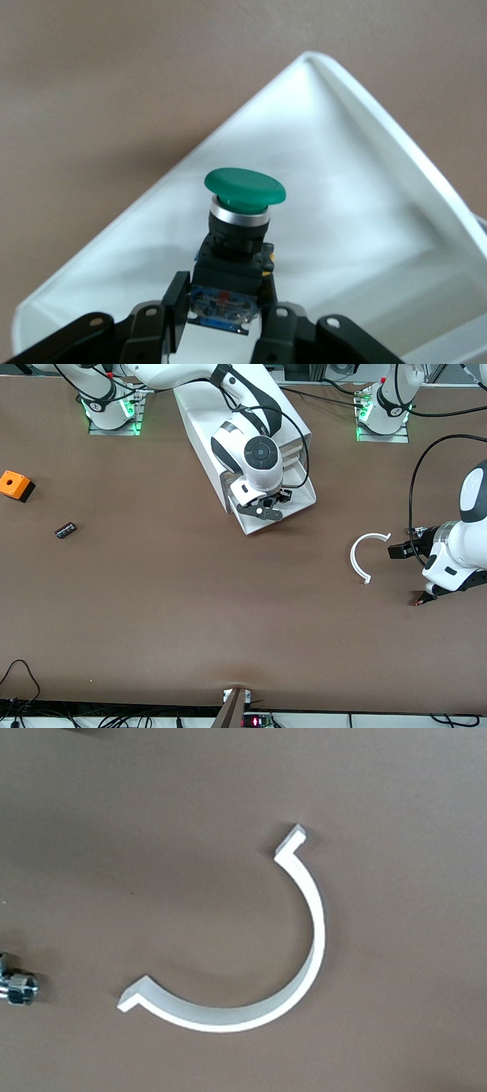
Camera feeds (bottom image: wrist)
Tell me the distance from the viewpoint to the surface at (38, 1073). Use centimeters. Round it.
49 centimeters
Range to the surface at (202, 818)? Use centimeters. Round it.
40 centimeters
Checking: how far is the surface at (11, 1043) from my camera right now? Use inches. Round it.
19 inches
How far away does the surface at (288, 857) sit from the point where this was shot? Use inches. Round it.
15 inches
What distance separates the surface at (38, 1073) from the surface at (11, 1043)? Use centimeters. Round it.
4 centimeters
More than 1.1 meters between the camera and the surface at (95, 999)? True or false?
false
